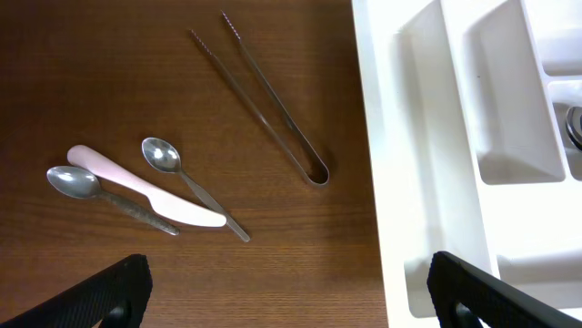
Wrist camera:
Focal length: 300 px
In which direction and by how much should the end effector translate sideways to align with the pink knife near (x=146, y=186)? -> 5.6 inches left, roughly.
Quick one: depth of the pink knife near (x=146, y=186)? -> Roughly 11.4 inches.
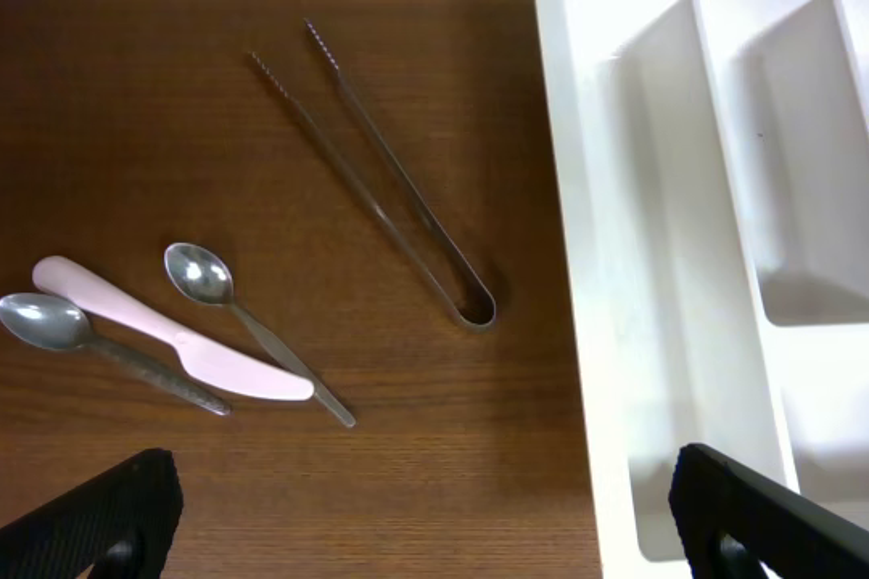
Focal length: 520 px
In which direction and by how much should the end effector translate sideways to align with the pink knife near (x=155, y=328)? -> 6.0 inches left, roughly.
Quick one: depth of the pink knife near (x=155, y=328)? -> Roughly 11.4 inches.
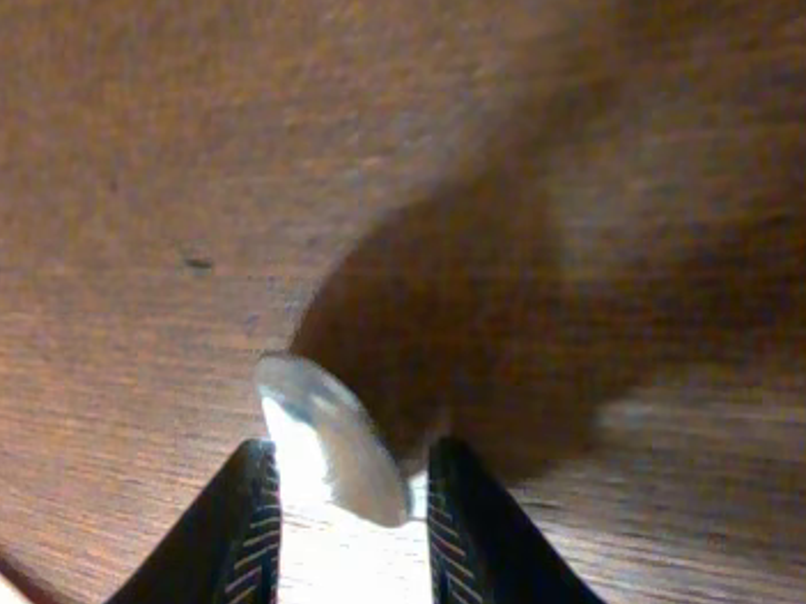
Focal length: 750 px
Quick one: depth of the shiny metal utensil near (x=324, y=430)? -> Roughly 4.0 inches.
